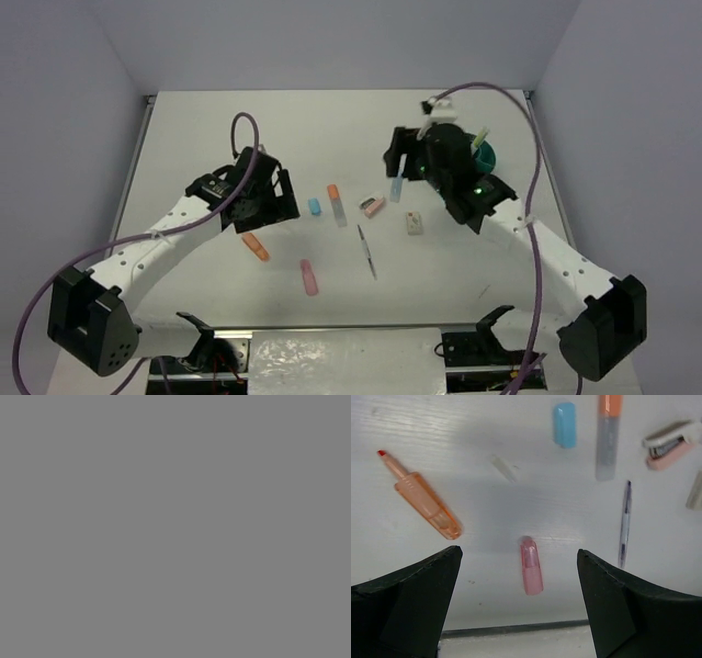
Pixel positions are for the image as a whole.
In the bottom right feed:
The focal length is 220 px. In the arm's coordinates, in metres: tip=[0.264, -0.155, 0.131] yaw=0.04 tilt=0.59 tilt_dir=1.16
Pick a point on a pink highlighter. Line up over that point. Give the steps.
Pink highlighter: at (531, 573)
Going straight down, the gripper lands at: (493, 508)
Error right in the picture: about 0.046 m
Error up in the picture: about -0.091 m
Picture right, in the arm's axes = (cos(yaw), sin(yaw)) = (cos(0.04), sin(0.04)) = (0.999, 0.040)
Picture up, in the arm's axes = (-sin(yaw), cos(yaw)) = (-0.040, 0.999)
Move = error right * picture right + error up * picture up = 0.046 * (0.999, 0.040) + (-0.091) * (-0.040, 0.999) = (0.050, -0.089) m
Target = tip + move = (0.264, -0.155) + (0.050, -0.089) = (0.314, -0.244) m
Length of the move = sqrt(0.050^2 + (-0.089)^2) = 0.102 m
Already lined up (within 0.02 m)? 0.102 >= 0.02, so no
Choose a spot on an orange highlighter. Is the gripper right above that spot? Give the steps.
Orange highlighter: at (428, 504)
Going straight down, the gripper lands at: (493, 508)
Error right in the picture: about -0.070 m
Error up in the picture: about 0.011 m
Picture right, in the arm's axes = (cos(yaw), sin(yaw)) = (cos(0.04), sin(0.04)) = (0.999, 0.040)
Picture up, in the arm's axes = (-sin(yaw), cos(yaw)) = (-0.040, 0.999)
Move = error right * picture right + error up * picture up = -0.070 * (0.999, 0.040) + 0.011 * (-0.040, 0.999) = (-0.070, 0.008) m
Target = tip + move = (0.264, -0.155) + (-0.070, 0.008) = (0.194, -0.147) m
Length of the move = sqrt((-0.070)^2 + 0.008^2) = 0.070 m
Lined up (within 0.02 m)? 0.070 >= 0.02, so no
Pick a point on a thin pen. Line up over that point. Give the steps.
Thin pen: at (624, 524)
Going straight down, the gripper lands at: (493, 508)
Error right in the picture: about 0.186 m
Error up in the picture: about -0.033 m
Picture right, in the arm's axes = (cos(yaw), sin(yaw)) = (cos(0.04), sin(0.04)) = (0.999, 0.040)
Picture up, in the arm's axes = (-sin(yaw), cos(yaw)) = (-0.040, 0.999)
Move = error right * picture right + error up * picture up = 0.186 * (0.999, 0.040) + (-0.033) * (-0.040, 0.999) = (0.187, -0.026) m
Target = tip + move = (0.264, -0.155) + (0.187, -0.026) = (0.451, -0.181) m
Length of the move = sqrt(0.187^2 + (-0.026)^2) = 0.189 m
Already lined up (within 0.02 m)? 0.189 >= 0.02, so no
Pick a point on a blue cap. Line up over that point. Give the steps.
Blue cap: at (564, 425)
Going straight down, the gripper lands at: (493, 508)
Error right in the picture: about 0.077 m
Error up in the picture: about 0.091 m
Picture right, in the arm's axes = (cos(yaw), sin(yaw)) = (cos(0.04), sin(0.04)) = (0.999, 0.040)
Picture up, in the arm's axes = (-sin(yaw), cos(yaw)) = (-0.040, 0.999)
Move = error right * picture right + error up * picture up = 0.077 * (0.999, 0.040) + 0.091 * (-0.040, 0.999) = (0.073, 0.094) m
Target = tip + move = (0.264, -0.155) + (0.073, 0.094) = (0.337, -0.061) m
Length of the move = sqrt(0.073^2 + 0.094^2) = 0.119 m
Already lined up (within 0.02 m)? 0.119 >= 0.02, so no
